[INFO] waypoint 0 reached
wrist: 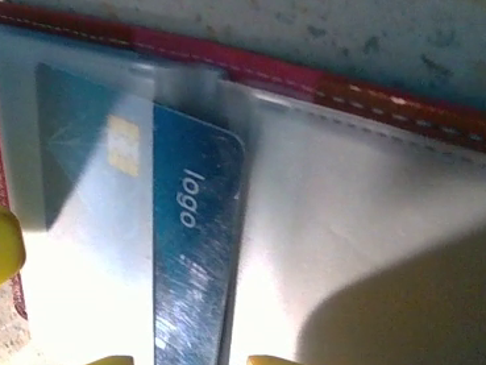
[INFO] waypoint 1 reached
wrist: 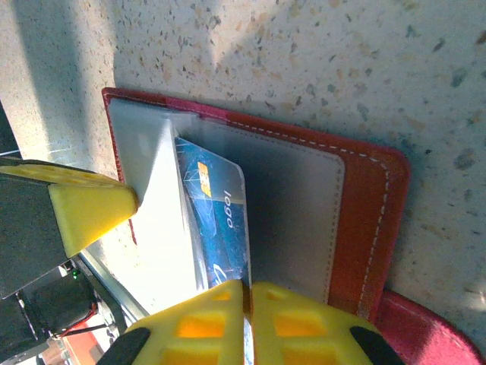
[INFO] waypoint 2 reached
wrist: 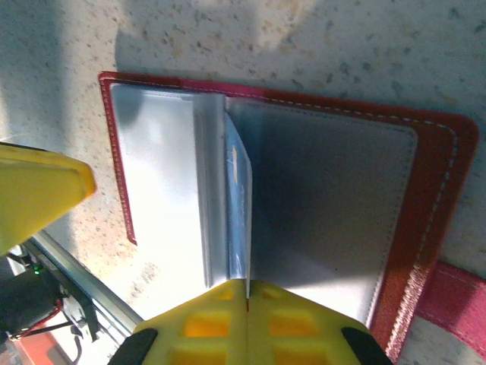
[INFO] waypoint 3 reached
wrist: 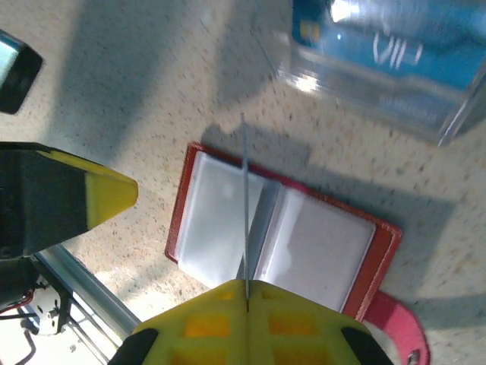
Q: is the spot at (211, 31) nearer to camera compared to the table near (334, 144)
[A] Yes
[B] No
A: [B]
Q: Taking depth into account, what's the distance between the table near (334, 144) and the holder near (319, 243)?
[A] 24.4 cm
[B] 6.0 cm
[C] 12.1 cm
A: [B]
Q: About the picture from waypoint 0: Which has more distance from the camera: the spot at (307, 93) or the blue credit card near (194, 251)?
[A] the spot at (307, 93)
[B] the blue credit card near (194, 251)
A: [B]
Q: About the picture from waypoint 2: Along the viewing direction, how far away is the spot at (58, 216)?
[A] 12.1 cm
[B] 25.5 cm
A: [A]
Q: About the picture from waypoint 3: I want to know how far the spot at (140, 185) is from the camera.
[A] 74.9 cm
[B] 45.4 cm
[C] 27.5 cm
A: [C]
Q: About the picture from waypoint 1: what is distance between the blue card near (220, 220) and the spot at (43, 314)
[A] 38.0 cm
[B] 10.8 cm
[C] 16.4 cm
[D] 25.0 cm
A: [A]
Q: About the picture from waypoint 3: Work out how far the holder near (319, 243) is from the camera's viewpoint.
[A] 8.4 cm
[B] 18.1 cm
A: [B]
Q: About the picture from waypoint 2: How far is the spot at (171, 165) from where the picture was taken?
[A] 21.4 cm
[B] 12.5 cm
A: [B]
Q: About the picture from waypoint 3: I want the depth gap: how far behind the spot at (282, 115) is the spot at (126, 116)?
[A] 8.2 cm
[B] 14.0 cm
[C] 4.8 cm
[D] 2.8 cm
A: [A]
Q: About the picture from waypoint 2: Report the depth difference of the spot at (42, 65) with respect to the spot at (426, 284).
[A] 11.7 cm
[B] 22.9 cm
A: [A]
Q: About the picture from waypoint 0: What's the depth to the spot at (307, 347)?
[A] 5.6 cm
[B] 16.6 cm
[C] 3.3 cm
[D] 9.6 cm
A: [D]
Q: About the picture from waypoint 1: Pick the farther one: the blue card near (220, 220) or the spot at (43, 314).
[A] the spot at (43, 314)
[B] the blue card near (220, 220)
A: [A]
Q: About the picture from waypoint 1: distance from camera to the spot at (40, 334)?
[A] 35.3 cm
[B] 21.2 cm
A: [A]
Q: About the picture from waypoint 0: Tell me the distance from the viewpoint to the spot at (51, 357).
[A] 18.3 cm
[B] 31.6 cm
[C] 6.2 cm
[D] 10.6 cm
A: [A]
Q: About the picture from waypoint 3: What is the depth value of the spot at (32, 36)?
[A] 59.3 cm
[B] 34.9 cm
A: [B]
